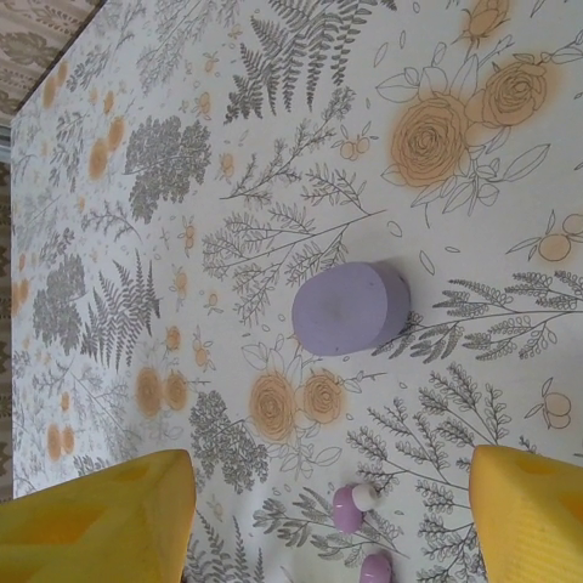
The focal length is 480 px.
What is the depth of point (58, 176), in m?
0.53
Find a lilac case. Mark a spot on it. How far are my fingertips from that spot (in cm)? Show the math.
Where the fingertips would meet: pixel (332, 471), depth ≈ 9.3 cm
Lilac case: pixel (347, 309), depth ≈ 21.5 cm
Forward = object depth − fingertip depth = 21.5 − 9.3 = 12.2 cm
Right of the fingertips ≈ 0.8 cm
Down from the fingertips ≈ -2.7 cm
Total distance = √(forward² + right² + down²) = √(12.2² + 0.8² + (-2.7)²) = 12.5 cm
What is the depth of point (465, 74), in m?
0.21
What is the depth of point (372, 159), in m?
0.24
